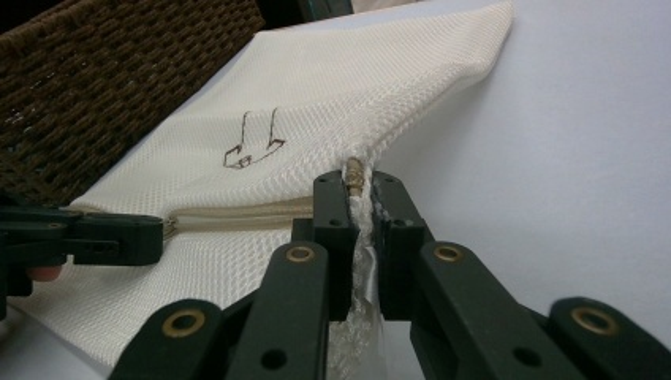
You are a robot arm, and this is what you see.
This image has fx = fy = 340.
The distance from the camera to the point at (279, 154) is 24.1 cm.
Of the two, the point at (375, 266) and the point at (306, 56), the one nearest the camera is the point at (375, 266).
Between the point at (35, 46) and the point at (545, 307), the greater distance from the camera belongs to the point at (35, 46).
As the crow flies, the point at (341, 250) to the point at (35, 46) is 32.6 cm.
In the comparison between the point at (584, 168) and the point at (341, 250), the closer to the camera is the point at (341, 250).
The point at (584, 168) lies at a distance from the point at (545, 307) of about 7.9 cm.
